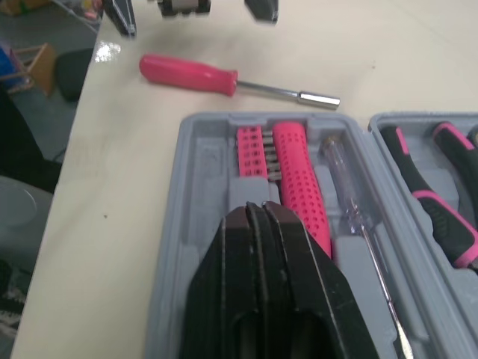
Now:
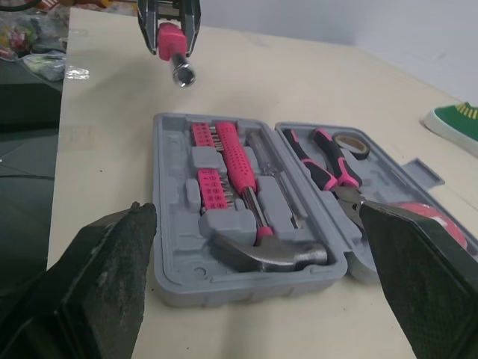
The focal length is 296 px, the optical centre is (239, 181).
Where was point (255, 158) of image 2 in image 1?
[334, 189]
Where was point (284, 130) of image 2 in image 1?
[383, 129]
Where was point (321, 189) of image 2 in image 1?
[454, 264]
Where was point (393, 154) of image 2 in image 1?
out of view
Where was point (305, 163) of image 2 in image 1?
[422, 200]
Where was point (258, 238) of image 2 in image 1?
out of view
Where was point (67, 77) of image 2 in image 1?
[93, 59]
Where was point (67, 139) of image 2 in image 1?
[72, 161]
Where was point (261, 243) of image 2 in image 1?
out of view
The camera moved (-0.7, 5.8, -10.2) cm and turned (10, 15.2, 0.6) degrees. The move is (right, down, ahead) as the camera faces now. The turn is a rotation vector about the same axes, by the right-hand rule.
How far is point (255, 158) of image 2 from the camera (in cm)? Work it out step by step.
Same point in image 1: (334, 189)
Lens distortion: small
With the camera's turn undone = (334, 189) rotated by (-10, -15.2, -0.6) degrees = (254, 240)
Shift in y = 240 - 158 = 82 px
Pixels from centre = 240 - 181 = 59 px
Depth = (focal length * move down - pixels from centre * move ahead) / shift = (296 * 5.8 - 59 * (-10.2)) / 82 = (1716.8 - (-601.8)) / 82 = 2318.6 / 82 = 28.3 cm
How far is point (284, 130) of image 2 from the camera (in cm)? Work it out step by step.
Same point in image 1: (383, 129)
Lens distortion: small
With the camera's turn undone = (383, 129) rotated by (-10, -15.2, -0.6) degrees = (293, 183)
Shift in y = 183 - 130 = 53 px
Pixels from centre = 183 - 181 = 2 px
Depth = (focal length * move down - pixels from centre * move ahead) / shift = (296 * 5.8 - 2 * (-10.2)) / 53 = (1716.8 - (-20.4)) / 53 = 1737.2 / 53 = 32.8 cm
